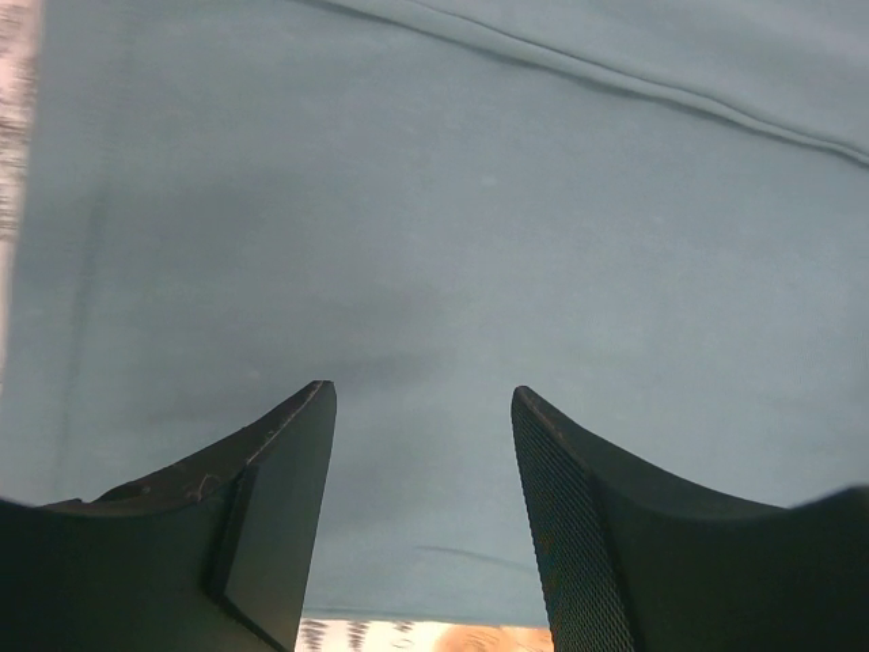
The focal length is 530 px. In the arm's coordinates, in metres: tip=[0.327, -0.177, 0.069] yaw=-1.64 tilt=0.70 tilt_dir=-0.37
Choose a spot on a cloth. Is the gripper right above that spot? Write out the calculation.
Cloth: at (285, 193)
Going straight down, the gripper lands at: (386, 349)
Offset right in the picture: about -0.034 m
Offset up in the picture: about 0.056 m
Picture right, in the arm's axes = (cos(yaw), sin(yaw)) = (cos(-1.64), sin(-1.64)) = (-0.069, -0.998)
Picture up, in the arm's axes = (-sin(yaw), cos(yaw)) = (0.998, -0.069)
Move = offset right * picture right + offset up * picture up = -0.034 * (-0.069, -0.998) + 0.056 * (0.998, -0.069) = (0.058, 0.030) m
Target = tip + move = (0.327, -0.177) + (0.058, 0.030) = (0.385, -0.147) m
Distance to move = sqrt(0.058^2 + 0.030^2) = 0.065 m
Lined up (within 0.02 m)? 0.065 >= 0.02, so no
